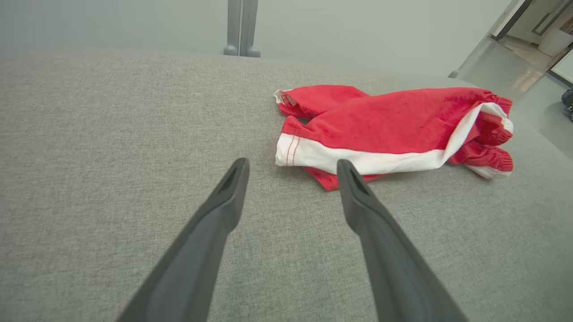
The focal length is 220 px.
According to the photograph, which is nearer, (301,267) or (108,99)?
(301,267)

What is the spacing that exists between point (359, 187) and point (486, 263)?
0.21 metres

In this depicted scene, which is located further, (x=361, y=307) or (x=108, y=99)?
(x=108, y=99)

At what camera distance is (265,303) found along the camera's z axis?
13.9 cm

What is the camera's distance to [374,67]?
0.83 metres

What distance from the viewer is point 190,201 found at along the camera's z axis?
6.59 inches

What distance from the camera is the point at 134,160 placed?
0.586 feet

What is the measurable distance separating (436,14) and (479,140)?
724 millimetres

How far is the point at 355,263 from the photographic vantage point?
0.17 m

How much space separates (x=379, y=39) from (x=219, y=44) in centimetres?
53.4

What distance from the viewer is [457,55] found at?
0.89 m

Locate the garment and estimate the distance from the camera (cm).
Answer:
[389, 124], 21.7 cm

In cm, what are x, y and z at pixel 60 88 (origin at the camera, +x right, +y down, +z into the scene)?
(-23.4, -6.8, 21.6)

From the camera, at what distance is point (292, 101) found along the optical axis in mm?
240

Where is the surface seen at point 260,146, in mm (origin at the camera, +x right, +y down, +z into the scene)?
(-24, -7, 216)

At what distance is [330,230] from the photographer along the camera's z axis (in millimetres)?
178

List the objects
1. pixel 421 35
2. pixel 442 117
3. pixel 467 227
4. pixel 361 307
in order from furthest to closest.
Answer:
pixel 421 35, pixel 442 117, pixel 467 227, pixel 361 307

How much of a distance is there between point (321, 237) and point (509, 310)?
0.596 feet
